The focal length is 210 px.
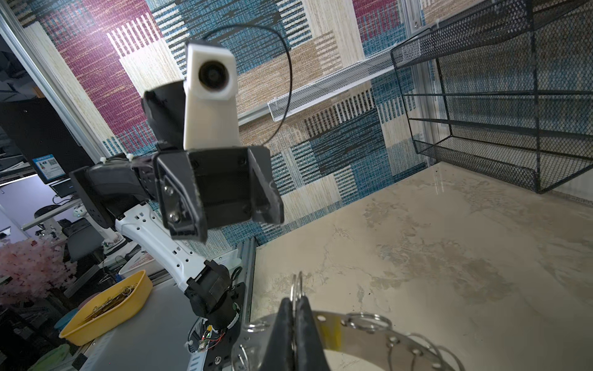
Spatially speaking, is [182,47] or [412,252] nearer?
[412,252]

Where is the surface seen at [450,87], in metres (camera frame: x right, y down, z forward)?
(0.454, -0.259, 0.602)

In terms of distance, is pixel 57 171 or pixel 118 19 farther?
pixel 57 171

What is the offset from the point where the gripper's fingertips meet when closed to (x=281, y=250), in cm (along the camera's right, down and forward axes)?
(-3.6, 15.0, 57.1)

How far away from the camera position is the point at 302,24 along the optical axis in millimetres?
611

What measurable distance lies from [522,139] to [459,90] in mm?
196

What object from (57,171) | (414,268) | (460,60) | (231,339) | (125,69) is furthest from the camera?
(57,171)

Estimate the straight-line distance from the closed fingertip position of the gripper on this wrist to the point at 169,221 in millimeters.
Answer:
123

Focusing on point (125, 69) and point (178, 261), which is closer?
point (178, 261)

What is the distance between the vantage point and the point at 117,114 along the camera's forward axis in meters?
0.630

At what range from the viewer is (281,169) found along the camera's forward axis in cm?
73.9

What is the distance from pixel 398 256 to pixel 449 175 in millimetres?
345

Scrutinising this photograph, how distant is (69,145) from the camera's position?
0.684 meters

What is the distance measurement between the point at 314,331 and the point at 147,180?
1.008ft

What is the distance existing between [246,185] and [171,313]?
62.7 centimetres

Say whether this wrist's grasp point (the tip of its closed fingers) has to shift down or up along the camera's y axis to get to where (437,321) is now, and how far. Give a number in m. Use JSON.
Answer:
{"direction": "down", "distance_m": 0.157}

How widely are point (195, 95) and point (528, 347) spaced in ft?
1.564

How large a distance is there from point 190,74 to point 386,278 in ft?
1.533

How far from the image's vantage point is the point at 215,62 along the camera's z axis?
159 mm

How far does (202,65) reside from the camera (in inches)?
6.17

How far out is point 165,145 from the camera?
0.235m

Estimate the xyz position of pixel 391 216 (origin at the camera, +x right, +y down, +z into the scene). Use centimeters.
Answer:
(27.5, 8.9, 58.6)

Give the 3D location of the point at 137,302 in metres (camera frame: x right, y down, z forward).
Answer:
(-0.503, 0.362, 0.673)

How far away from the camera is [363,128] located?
0.726 meters

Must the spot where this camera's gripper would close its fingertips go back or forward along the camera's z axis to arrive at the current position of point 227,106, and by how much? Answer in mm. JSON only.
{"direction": "forward", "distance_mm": 89}

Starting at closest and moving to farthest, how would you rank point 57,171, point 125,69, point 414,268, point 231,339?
point 414,268 < point 231,339 < point 125,69 < point 57,171

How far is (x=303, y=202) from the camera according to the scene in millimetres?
785
